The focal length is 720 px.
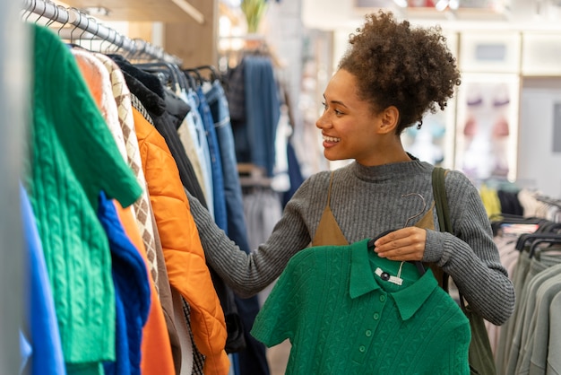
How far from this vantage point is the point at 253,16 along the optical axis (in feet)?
17.7

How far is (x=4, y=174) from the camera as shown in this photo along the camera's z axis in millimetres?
641

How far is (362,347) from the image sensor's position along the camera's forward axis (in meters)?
1.68

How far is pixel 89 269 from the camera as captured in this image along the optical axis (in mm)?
1052

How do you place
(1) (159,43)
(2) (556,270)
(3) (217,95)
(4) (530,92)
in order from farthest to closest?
(4) (530,92) → (1) (159,43) → (3) (217,95) → (2) (556,270)

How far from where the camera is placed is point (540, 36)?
720 cm

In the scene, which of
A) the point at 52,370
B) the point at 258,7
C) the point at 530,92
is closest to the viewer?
the point at 52,370

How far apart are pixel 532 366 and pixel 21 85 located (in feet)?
5.63

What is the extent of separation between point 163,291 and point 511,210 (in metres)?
3.33

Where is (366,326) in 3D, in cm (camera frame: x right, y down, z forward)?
(20, 32, 169)

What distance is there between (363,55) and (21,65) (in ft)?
4.07

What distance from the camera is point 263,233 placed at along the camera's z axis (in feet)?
13.9

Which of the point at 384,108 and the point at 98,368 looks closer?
the point at 98,368

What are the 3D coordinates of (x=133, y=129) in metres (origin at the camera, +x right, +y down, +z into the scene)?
(-0.30, -0.12, 1.48)

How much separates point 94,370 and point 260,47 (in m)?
3.70

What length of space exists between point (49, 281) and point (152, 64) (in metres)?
1.32

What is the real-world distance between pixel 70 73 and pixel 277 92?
3.39 m

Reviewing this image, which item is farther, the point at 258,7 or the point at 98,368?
the point at 258,7

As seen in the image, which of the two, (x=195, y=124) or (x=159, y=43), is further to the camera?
(x=159, y=43)

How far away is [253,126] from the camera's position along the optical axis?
14.0 ft

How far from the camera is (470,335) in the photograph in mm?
1636

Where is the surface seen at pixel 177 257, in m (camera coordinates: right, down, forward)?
(-0.23, 0.15, 1.60)

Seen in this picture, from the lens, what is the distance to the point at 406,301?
1667 mm
